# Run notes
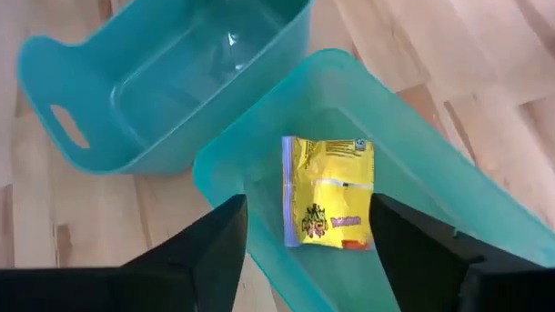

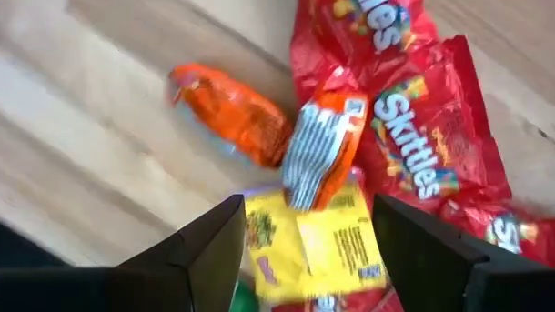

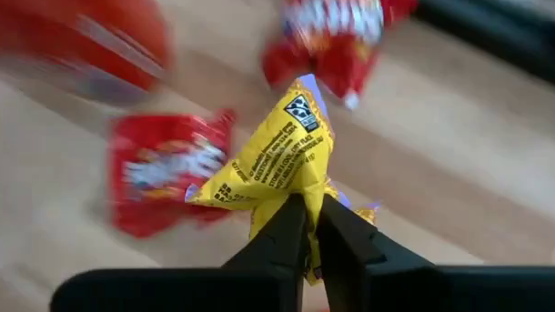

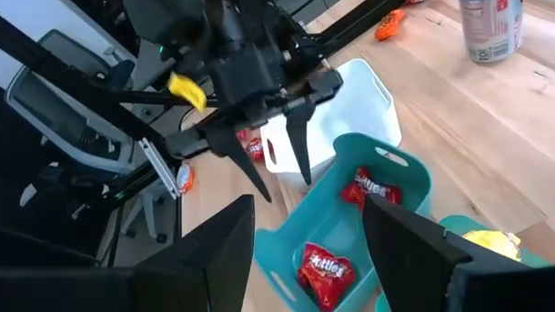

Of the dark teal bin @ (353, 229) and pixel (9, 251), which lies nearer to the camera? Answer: the dark teal bin @ (353, 229)
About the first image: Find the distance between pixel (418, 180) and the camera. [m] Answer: 0.216 m
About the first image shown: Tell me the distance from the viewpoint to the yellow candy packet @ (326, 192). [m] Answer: 0.209 m
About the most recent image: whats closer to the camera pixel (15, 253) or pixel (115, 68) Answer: pixel (15, 253)
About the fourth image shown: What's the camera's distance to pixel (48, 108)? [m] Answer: 1.623 m
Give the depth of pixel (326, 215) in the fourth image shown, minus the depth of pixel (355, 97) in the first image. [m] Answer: 0.200 m
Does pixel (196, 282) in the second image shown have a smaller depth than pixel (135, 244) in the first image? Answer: yes
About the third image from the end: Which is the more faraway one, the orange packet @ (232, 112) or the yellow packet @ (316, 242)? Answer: the yellow packet
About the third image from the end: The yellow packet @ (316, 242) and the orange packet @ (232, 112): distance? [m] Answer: 0.086 m
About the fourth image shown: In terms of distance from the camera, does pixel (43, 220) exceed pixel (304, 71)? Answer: yes
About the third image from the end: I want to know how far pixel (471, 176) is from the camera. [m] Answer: 0.143 m
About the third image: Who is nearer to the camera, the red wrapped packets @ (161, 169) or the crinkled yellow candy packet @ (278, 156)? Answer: the crinkled yellow candy packet
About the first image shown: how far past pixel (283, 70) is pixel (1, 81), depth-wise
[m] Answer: 0.105 m
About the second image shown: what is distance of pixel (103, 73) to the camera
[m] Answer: 0.170 m
